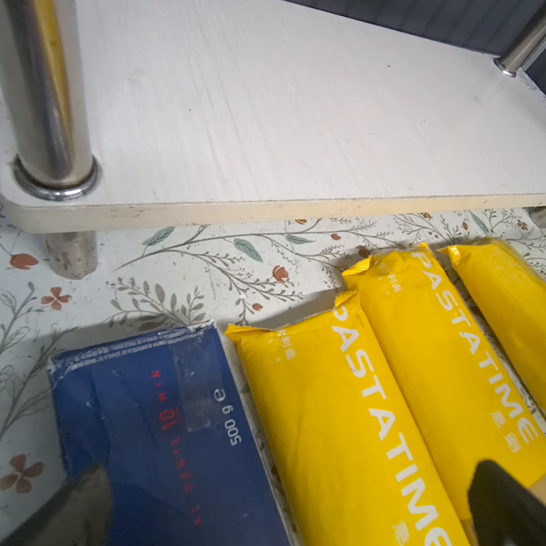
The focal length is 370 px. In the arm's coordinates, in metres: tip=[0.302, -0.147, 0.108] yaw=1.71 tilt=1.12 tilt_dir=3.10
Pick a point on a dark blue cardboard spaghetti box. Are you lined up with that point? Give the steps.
Dark blue cardboard spaghetti box: at (163, 443)
Where the gripper would land if it went straight down: (234, 508)
Error right in the picture ≈ -0.030 m
Error up in the picture ≈ 0.019 m
Picture right, in the arm's axes = (cos(yaw), sin(yaw)) = (cos(1.71), sin(1.71)) = (-0.139, 0.990)
Picture up, in the arm's axes = (-sin(yaw), cos(yaw)) = (-0.990, -0.139)
Move = error right × picture right + error up × picture up = -0.030 × (-0.139, 0.990) + 0.019 × (-0.990, -0.139) = (-0.015, -0.032) m
Goal = tip + move = (0.302, -0.147) + (-0.015, -0.032) = (0.287, -0.179) m
Length of the move = √((-0.015)² + (-0.032)²) = 0.035 m
Lined up (within 0.02 m)? 0.035 ≥ 0.02, so no
